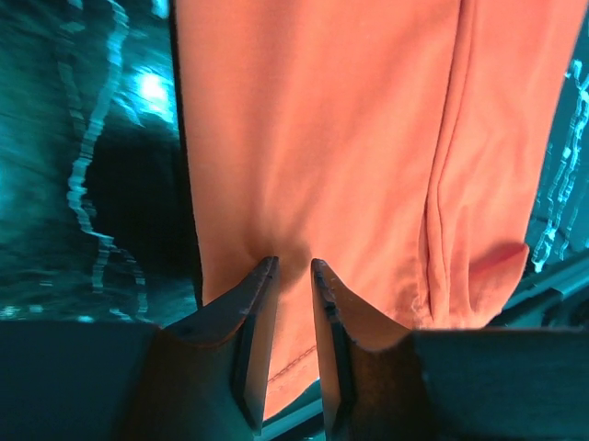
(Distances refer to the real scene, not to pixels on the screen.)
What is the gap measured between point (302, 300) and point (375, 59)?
10.9 cm

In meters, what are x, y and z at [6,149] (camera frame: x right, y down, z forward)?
(-0.078, -0.020, 0.095)

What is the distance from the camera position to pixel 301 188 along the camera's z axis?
14.5 centimetres

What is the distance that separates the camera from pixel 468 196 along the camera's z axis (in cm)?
20.3

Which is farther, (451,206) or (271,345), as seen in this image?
(451,206)

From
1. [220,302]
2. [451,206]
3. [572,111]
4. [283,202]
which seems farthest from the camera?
[572,111]

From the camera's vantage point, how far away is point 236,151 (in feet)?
0.41

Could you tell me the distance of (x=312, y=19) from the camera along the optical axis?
122 mm

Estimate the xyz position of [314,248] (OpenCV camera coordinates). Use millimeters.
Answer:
(8, 11, 159)

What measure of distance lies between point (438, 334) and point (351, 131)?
0.12 meters

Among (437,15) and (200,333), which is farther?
(437,15)

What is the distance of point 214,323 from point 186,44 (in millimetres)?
83

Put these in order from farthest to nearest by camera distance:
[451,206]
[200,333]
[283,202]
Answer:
[451,206]
[283,202]
[200,333]

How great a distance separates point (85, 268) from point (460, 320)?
0.22 m

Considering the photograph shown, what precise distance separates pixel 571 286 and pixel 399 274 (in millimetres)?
261

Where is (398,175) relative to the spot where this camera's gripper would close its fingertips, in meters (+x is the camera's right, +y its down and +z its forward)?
(0.051, -0.043, 0.021)

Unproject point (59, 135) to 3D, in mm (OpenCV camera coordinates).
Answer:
(-67, -25, 100)

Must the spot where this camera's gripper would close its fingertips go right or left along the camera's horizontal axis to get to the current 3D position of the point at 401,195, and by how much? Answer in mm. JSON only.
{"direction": "right", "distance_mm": 54}

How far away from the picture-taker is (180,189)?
12.3 cm

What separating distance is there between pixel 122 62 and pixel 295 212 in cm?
7.9

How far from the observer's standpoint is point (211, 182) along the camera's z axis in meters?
0.13

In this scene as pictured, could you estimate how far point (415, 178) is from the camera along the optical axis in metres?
0.18

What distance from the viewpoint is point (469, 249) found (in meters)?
0.22

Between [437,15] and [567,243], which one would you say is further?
[567,243]

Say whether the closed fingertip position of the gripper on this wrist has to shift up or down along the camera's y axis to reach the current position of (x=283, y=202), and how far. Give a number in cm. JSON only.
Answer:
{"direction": "up", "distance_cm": 2.8}

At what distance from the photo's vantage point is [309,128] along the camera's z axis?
0.14m

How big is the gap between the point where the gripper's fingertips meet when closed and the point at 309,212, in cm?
2.5
